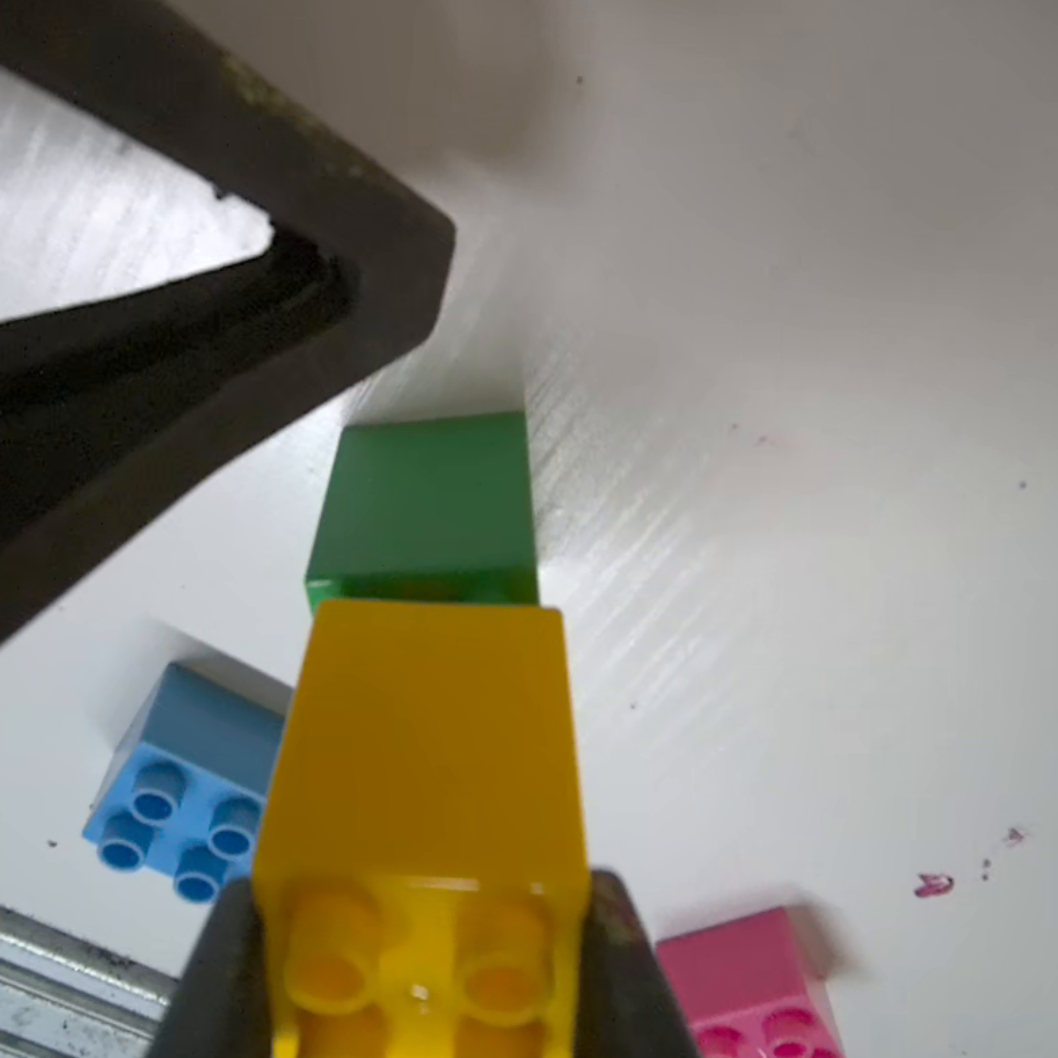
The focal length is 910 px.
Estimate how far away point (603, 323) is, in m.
0.144
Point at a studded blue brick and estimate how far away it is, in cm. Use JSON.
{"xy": [180, 808], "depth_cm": 17.3}
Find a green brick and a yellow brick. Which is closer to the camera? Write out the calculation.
Green brick: at (424, 515), depth ≈ 13.4 cm
Yellow brick: at (424, 870), depth ≈ 8.4 cm
Compare the depths: 8.4 < 13.4
Closer: yellow brick
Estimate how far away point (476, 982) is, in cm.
8.4
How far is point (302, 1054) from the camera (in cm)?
8.5
